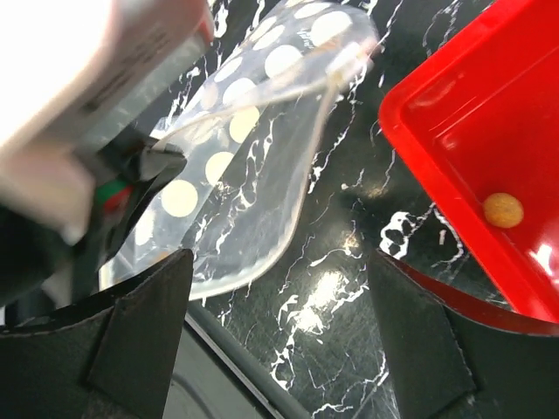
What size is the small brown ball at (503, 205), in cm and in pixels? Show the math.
Actual size ≈ 2.3 cm
Opposite edges: (503, 193), (503, 228)
Size in the image = 228 - 193 = 35 px
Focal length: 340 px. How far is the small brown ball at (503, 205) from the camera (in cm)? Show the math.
Distance from the camera = focal length * actual size / size in the image = 340 * 2.3 / 35 = 22.3 cm
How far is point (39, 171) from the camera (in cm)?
8.2
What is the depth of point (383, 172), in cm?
28.8
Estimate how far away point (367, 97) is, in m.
0.299
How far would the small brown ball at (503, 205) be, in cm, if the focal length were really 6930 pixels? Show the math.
Distance from the camera = focal length * actual size / size in the image = 6930 * 2.3 / 35 = 455.4 cm
